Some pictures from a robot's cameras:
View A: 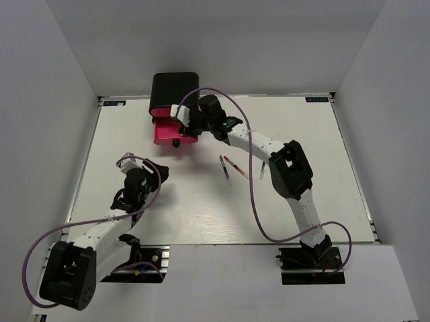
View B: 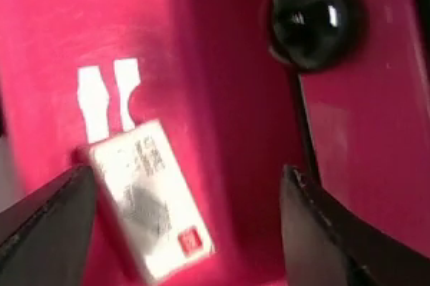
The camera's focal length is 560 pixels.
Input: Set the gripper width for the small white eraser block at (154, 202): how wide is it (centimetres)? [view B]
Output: 3 cm
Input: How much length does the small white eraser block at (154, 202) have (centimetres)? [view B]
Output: 5 cm
